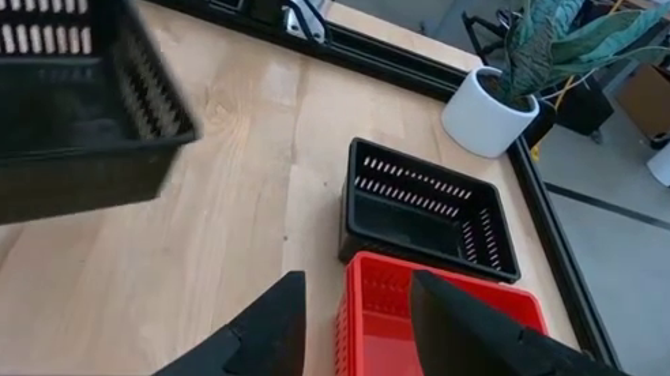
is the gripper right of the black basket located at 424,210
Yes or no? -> no
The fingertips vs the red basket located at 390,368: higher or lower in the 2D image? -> higher
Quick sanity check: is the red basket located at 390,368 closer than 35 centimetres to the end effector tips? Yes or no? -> yes
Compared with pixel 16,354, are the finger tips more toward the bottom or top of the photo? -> top
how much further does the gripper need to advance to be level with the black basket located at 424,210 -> 12.8 inches
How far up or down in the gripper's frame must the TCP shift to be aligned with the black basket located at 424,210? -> 3.9 inches down
